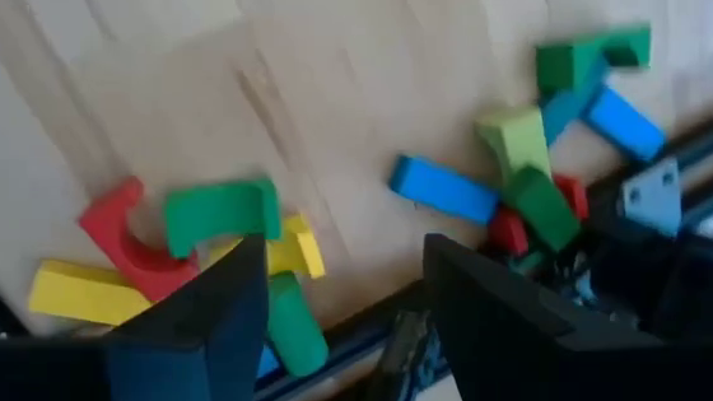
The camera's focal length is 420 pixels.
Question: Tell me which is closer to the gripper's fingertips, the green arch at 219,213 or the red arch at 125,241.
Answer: the green arch

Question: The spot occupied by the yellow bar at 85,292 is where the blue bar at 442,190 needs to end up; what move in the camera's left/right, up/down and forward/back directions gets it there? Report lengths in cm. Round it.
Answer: left 21cm; down 6cm; back 4cm

